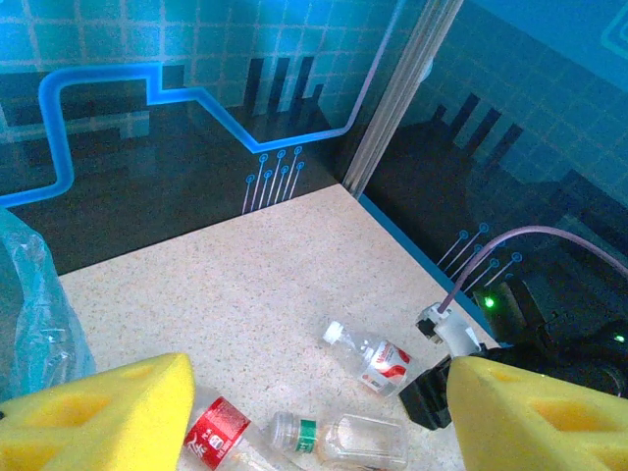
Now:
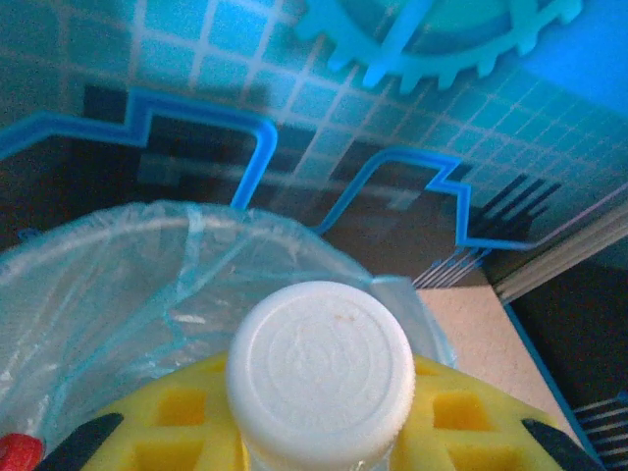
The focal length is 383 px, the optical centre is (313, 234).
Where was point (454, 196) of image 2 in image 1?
[195, 103]
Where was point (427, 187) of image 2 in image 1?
[150, 103]
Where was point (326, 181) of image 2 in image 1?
[8, 130]
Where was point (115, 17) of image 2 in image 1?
out of view
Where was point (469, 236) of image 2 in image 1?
[260, 141]
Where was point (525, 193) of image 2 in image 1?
[279, 77]
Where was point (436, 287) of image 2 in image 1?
[275, 202]
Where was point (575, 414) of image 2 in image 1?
[438, 266]
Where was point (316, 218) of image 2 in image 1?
[44, 175]
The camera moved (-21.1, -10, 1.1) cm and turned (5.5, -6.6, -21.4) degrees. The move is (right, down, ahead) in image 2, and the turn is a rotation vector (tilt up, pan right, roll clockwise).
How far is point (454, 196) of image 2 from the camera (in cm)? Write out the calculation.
In image 1: (195, 103)
Lens distortion: small
Corrected for the turn = (195, 103) rotated by (-5.5, 6.6, 21.4) degrees = (290, 120)
Parallax in x = 290 − 454 = -164 px
Pixels from centre = 290 − 313 = -23 px
Depth = (focal length × move right − pixels from centre × move ahead) ÷ parallax = (383 × (-21.1) − (-23) × 1.1) ÷ (-164) = (-8081.3 − (-25.3)) ÷ (-164) = -8056 ÷ (-164) = 49.1 cm
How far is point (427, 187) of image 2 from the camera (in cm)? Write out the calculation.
In image 1: (150, 103)
Lens distortion: small
Corrected for the turn = (150, 103) rotated by (-5.5, 6.6, 21.4) degrees = (251, 107)
Parallax in x = 251 − 427 = -176 px
Pixels from centre = 251 − 313 = -62 px
Depth = (focal length × move right − pixels from centre × move ahead) ÷ parallax = (383 × (-21.1) − (-62) × 1.1) ÷ (-176) = (-8081.3 − (-68.2)) ÷ (-176) = -8013.1 ÷ (-176) = 45.5 cm
